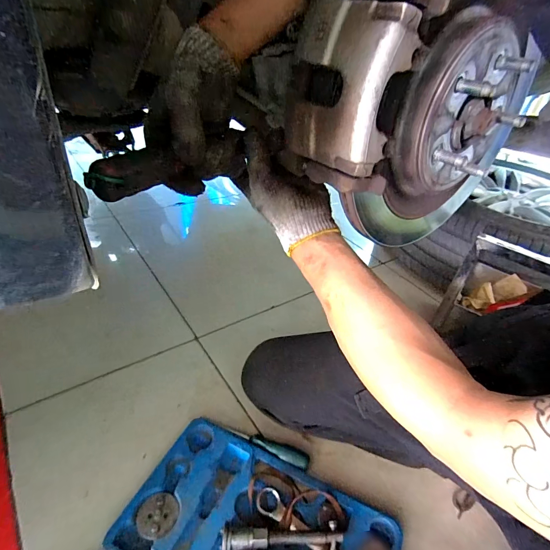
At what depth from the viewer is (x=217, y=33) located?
1.044 ft

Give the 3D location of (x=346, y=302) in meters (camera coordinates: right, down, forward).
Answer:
(0.067, 0.026, 0.308)

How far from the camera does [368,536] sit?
41.7 centimetres

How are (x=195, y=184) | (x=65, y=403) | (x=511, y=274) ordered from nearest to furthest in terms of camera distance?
1. (x=195, y=184)
2. (x=65, y=403)
3. (x=511, y=274)

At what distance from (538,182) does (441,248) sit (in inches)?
21.19

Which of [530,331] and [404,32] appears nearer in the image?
[404,32]

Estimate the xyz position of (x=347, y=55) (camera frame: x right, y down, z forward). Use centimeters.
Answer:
(5.6, -16.5, 26.0)

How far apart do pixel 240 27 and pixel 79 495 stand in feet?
1.97

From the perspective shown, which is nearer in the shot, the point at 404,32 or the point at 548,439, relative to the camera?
the point at 548,439

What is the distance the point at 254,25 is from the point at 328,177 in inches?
5.96

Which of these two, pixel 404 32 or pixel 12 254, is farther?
pixel 404 32

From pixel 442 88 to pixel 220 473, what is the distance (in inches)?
21.24

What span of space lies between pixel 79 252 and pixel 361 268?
0.24 m

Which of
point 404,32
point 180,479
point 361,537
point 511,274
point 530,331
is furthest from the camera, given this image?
point 511,274

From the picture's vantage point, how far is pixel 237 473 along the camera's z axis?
0.47 metres

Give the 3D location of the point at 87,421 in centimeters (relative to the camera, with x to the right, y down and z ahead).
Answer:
(-29.3, 23.2, 52.8)

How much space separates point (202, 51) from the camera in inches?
12.46

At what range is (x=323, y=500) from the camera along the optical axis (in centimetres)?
44.7

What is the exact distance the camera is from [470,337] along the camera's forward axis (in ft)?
1.39

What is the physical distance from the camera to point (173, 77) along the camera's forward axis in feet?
0.98

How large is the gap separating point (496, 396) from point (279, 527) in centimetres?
33.9

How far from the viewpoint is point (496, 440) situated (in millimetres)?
192

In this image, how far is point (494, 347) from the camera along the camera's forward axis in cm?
38.5
